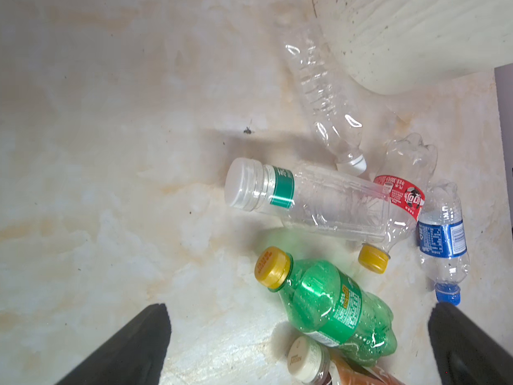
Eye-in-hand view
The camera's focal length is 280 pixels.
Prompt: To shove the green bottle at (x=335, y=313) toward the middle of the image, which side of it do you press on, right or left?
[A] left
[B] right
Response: B

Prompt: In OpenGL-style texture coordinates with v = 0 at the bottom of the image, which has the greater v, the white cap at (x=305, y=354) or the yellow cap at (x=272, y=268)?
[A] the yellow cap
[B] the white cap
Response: A

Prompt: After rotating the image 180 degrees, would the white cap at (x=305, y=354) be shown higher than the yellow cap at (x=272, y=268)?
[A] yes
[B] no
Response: A

